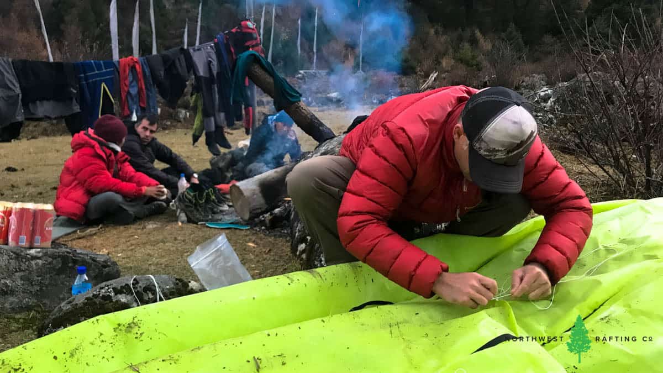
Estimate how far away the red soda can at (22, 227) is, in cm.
276.2
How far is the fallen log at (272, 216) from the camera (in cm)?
419.5
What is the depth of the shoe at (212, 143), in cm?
682.8
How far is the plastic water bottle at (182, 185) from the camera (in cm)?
488.1
